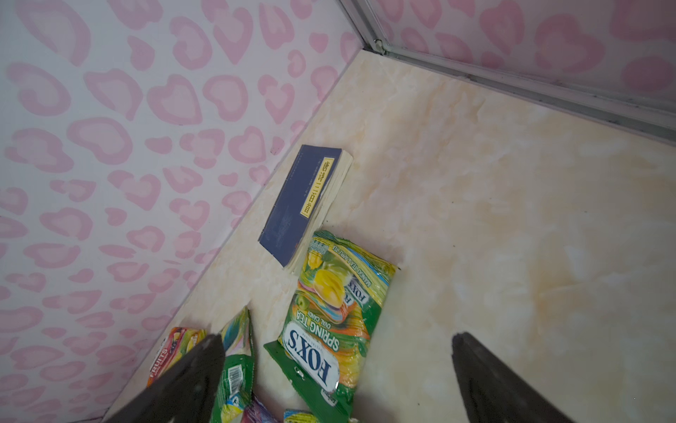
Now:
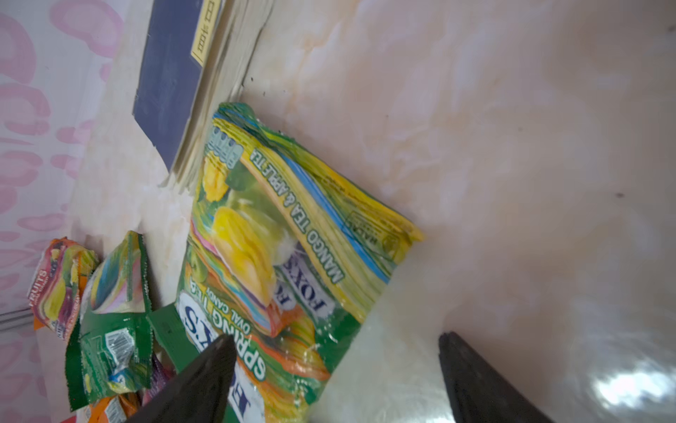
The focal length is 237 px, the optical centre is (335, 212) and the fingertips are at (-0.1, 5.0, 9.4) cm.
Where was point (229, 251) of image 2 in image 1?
[321, 288]
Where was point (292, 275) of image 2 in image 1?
[351, 288]
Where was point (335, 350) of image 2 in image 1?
[371, 321]
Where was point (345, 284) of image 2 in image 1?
[372, 287]
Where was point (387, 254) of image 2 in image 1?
[385, 272]
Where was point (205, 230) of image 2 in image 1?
[309, 282]
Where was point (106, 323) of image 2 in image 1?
[229, 361]
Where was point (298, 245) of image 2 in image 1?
[353, 275]
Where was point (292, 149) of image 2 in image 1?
[348, 244]
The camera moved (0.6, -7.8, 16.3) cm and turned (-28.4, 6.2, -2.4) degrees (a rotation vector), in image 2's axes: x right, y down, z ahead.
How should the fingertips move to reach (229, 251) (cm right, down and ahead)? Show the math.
Match in image 1: (321, 288)
Lens distortion: small, but non-square pixels can throw off triangulation
Depth by eye ≈ 12.3 cm
Right of the camera = (x − centre x) × depth ÷ focal length = (229 − 335) × 12.3 ÷ 237 = -5.5 cm
Down from the camera = (y − centre y) × depth ÷ focal length = (251 − 212) × 12.3 ÷ 237 = 2.0 cm
From the fingertips = (right, down, depth) − fingertips = (-5.5, 2.0, 12.3) − (-0.1, 5.0, 9.4) = (-5.4, -3.0, 2.9) cm
Is that point where the fingertips would close? no
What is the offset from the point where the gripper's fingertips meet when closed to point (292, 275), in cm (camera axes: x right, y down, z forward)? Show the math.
Match in image 1: (351, 288)
Lens distortion: small
Without the rotation = (351, 288) rotated by (28.4, -6.2, 2.4) degrees = (324, 168)
Shift in y = 168 − 275 = -107 px
Pixels from centre = 168 − 212 = -44 px
Depth = (focal length × move down − pixels from centre × move ahead) ÷ shift = (237 × (-7.8) − (-44) × 16.3) ÷ (-107) = (-1848.6 − (-717.2)) ÷ (-107) = -1131.4 ÷ (-107) = 10.6 cm
Right of the camera ≈ -1.9 cm
Down from the camera ≈ 2.6 cm
From the fingertips = (right, down, depth) − fingertips = (-1.9, 2.6, 10.6) − (-0.1, 5.0, 9.4) = (-1.8, -2.4, 1.2) cm
Is that point where the fingertips would close? no
